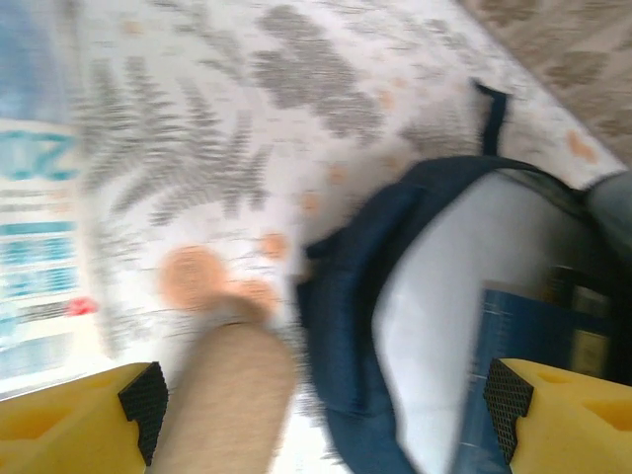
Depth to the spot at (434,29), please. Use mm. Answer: 397 mm.
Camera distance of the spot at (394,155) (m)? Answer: 0.336 m.
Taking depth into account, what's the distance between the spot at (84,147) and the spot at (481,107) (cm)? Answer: 38.2 cm.
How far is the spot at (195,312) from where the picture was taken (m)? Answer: 0.228 m.
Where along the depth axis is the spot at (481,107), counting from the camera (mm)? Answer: 418 mm.
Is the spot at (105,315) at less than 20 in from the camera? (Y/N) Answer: Y.
